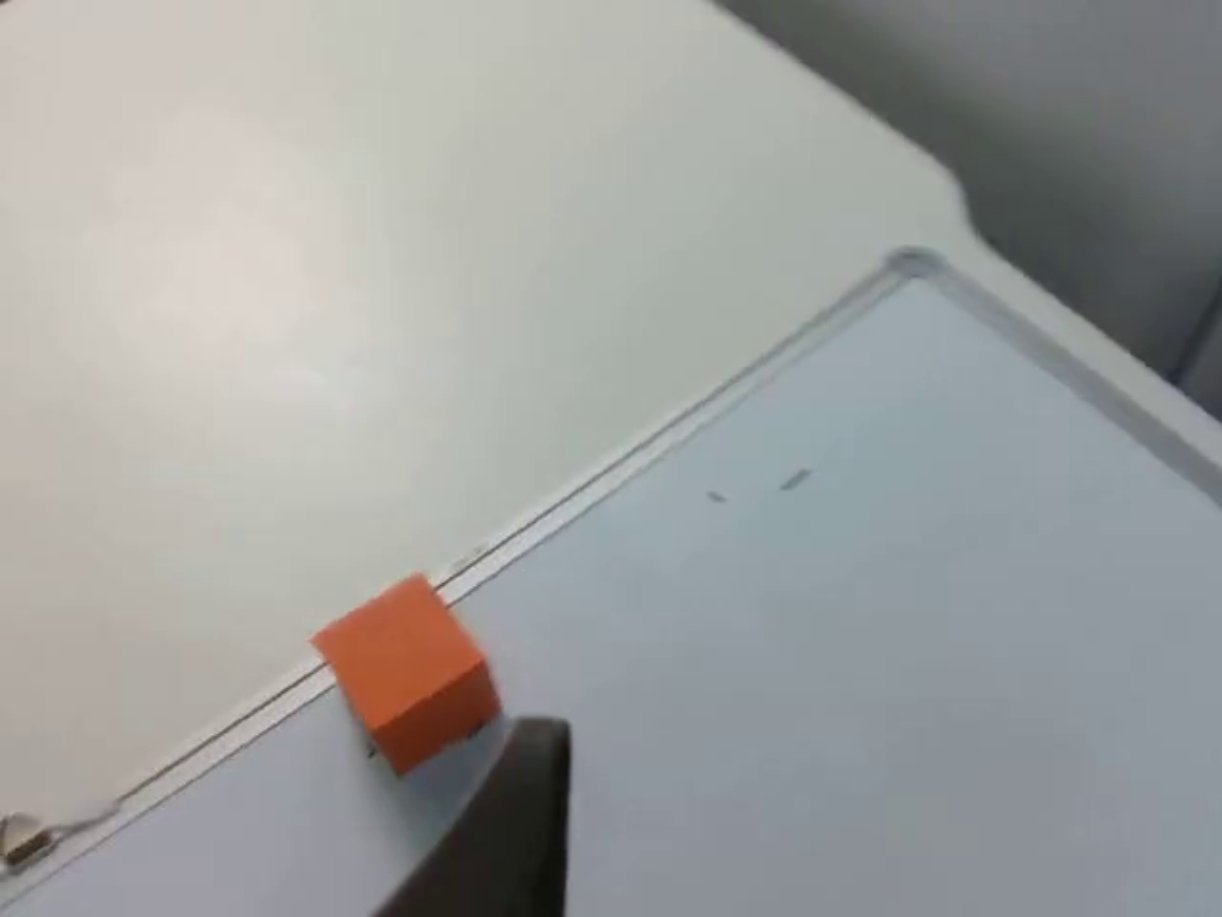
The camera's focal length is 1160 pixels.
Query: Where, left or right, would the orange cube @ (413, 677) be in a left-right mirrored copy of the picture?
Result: Right
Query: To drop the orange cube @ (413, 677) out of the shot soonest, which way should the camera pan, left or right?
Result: Right
